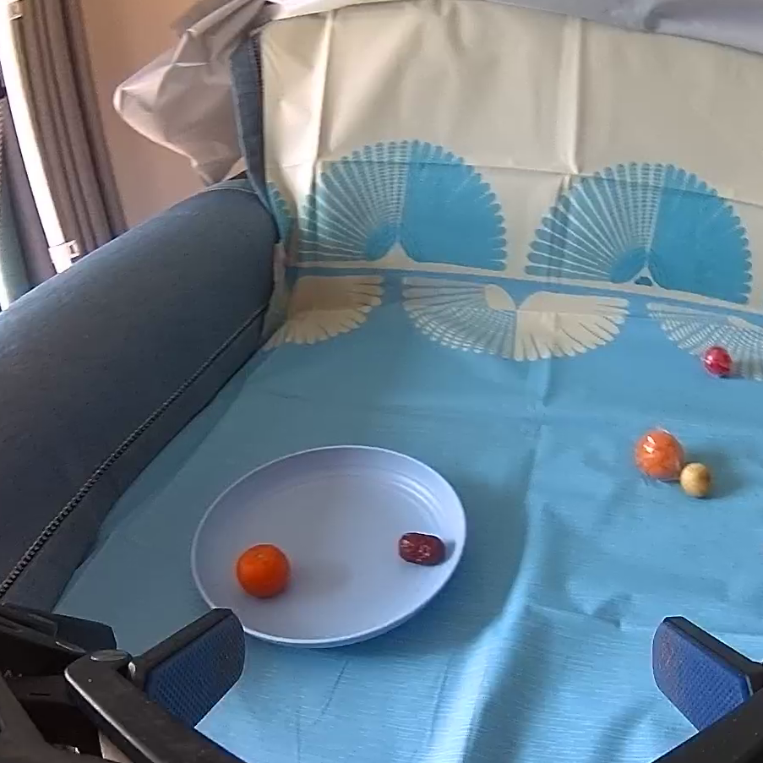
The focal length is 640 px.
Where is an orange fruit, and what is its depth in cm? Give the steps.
Position in the image: (264, 569)
Endpoints: (263, 544), (263, 597)
Apparent span = 597 - 544 = 53 px
Actual span: about 3.7 cm
Depth = focal length * actual span / apparent span = 640 * 3.7 / 53 = 44.7 cm
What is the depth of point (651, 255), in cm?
70.2
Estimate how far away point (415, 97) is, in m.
0.664
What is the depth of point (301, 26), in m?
0.646
